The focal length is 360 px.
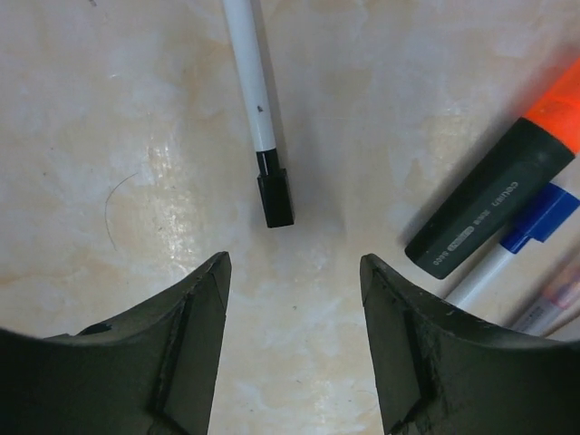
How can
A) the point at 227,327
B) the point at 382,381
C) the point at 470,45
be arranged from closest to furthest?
1. the point at 382,381
2. the point at 470,45
3. the point at 227,327

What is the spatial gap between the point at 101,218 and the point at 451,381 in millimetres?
166

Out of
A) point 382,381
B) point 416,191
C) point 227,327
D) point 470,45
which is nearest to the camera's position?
point 382,381

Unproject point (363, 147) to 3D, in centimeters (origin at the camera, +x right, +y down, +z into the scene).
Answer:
(3.0, -3.0, 15.2)

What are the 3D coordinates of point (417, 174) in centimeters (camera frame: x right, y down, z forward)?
(5.4, -1.9, 15.5)

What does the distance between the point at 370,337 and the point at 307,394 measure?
4.02 inches

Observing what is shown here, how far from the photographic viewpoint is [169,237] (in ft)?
0.56

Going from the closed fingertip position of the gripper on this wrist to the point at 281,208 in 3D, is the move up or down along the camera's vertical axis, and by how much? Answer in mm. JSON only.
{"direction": "up", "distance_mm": 23}

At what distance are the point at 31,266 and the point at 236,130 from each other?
0.13 metres

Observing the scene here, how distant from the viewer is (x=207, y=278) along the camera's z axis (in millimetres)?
113

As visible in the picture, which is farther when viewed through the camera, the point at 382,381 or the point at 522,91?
the point at 522,91

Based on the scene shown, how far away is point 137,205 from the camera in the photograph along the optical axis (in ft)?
0.55

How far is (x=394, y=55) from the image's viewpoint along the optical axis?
0.14 metres

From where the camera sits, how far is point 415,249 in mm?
160

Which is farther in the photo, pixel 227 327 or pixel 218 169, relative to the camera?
pixel 227 327

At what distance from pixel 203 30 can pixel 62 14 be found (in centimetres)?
5.6

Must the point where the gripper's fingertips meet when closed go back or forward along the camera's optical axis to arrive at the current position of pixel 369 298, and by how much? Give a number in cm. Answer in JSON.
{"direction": "back", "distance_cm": 2.2}

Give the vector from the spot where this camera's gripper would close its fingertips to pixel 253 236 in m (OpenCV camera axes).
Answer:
(-0.021, -0.011, 0.021)

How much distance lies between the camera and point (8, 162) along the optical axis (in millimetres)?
162

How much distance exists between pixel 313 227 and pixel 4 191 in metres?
0.15

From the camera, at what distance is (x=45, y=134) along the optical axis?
15.6 cm

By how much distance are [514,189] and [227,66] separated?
0.12m

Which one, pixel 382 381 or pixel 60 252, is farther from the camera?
pixel 60 252

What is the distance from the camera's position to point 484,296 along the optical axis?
0.579ft

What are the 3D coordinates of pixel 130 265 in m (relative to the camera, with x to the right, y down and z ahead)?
(-0.084, 0.024, 0.179)

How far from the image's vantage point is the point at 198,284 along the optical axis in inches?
4.19

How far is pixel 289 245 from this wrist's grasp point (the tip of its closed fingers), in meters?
0.02
